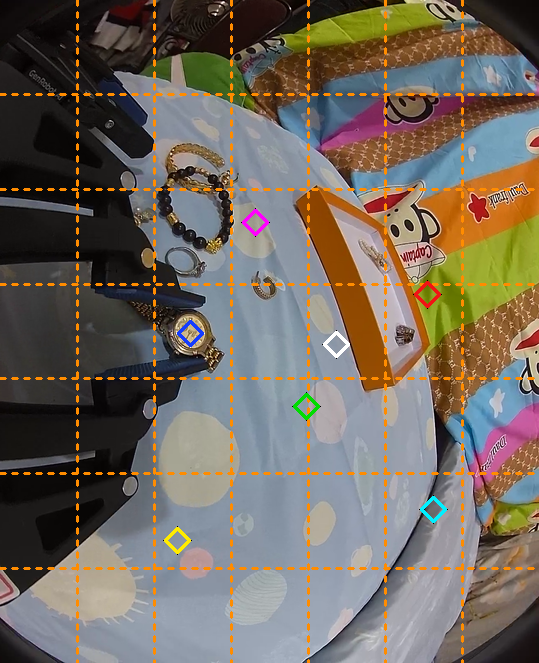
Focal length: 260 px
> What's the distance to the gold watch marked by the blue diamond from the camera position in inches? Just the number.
4.7
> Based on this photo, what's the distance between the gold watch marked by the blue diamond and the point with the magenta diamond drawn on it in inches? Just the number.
4.9
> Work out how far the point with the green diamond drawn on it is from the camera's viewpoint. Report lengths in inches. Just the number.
6.6
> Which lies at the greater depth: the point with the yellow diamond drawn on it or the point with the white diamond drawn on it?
point with the white diamond drawn on it
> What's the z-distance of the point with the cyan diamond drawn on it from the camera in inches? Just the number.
9.3
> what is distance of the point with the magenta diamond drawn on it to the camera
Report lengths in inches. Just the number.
7.8
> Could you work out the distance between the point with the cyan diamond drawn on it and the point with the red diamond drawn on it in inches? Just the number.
15.7
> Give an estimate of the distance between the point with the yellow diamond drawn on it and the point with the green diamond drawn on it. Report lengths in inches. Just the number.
4.6
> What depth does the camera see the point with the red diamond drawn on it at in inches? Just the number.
17.3
